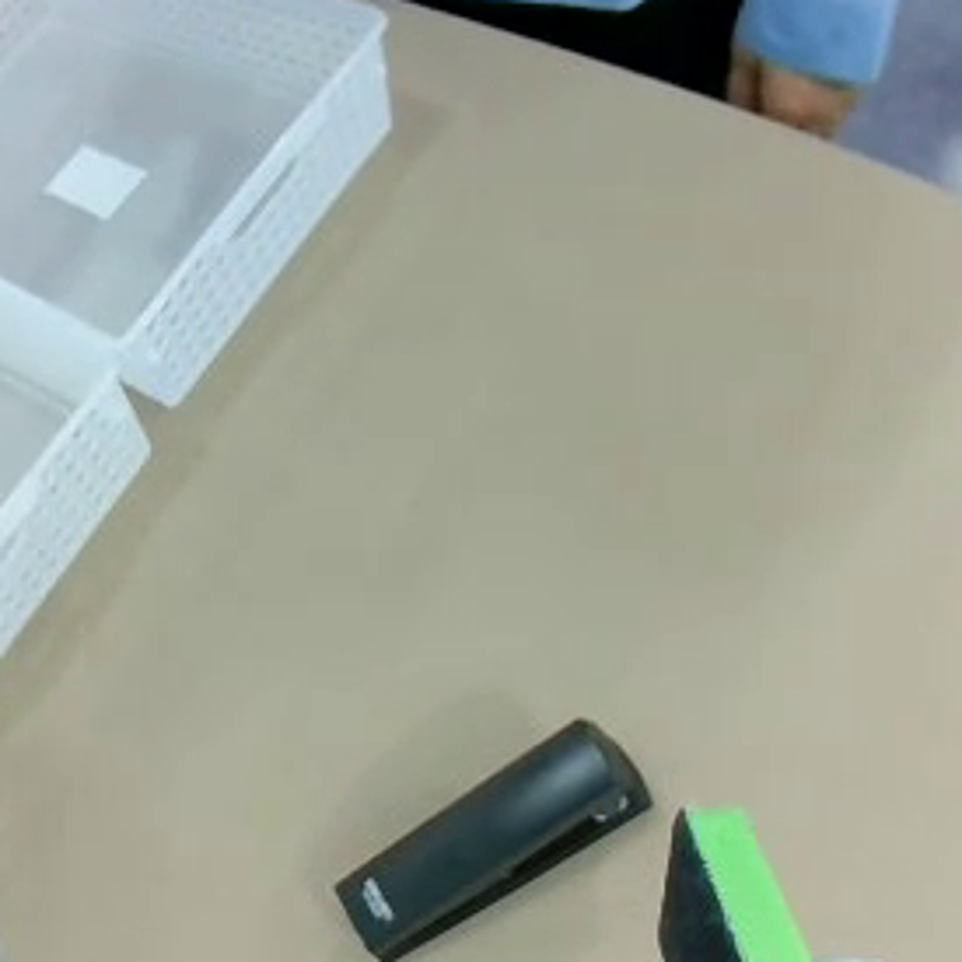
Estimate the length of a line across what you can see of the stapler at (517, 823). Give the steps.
Physical span ≈ 11.4 cm
Edge pixels: (354, 925), (624, 757)
Span in the image = sqrt((624 - 354)^2 + (925 - 757)^2) = 318 px
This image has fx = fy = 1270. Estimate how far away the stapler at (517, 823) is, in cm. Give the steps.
Depth = focal length * physical span / span in the image = 1270 * 11.4 / 318 = 45.5 cm
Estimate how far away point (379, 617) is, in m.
0.527
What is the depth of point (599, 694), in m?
0.489
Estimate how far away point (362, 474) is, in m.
0.558
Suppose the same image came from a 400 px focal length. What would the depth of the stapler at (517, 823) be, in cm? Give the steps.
Depth = focal length * physical span / span in the image = 400 * 11.4 / 318 = 14.3 cm
